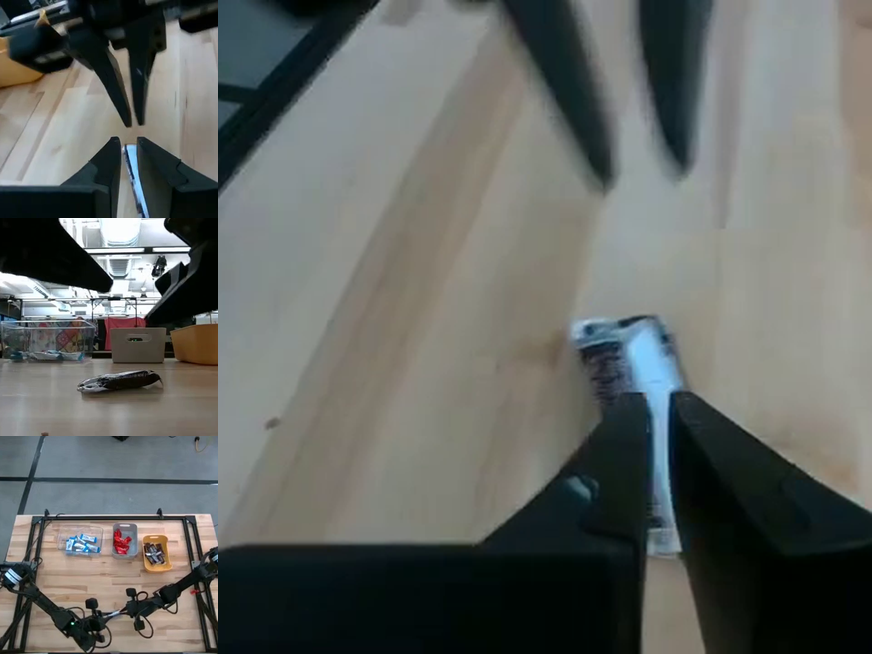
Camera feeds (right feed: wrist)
Sideways adjustment for the bar located at (622, 366)?
Left by 0.008 metres.

What's the distance from my viewpoint to the bar located at (622, 366)?
Approx. 0.165 metres.

